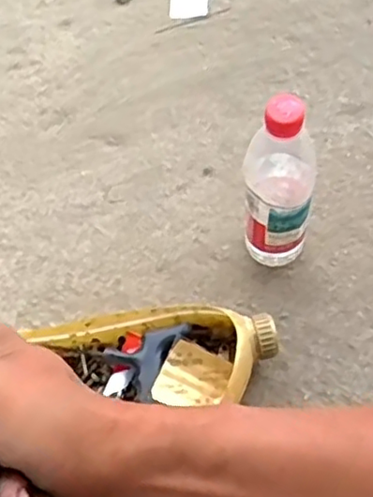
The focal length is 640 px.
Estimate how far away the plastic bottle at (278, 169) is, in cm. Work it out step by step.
Edge pixels: (279, 93), (278, 267)
Real size ≈ 16.0 cm
Size in pixels = √((279 − 278)² + (267 − 93)²) = 174 px
Distance = focal length × real size ÷ size in pixels = 640 × 16.0 ÷ 174 = 58.9 cm
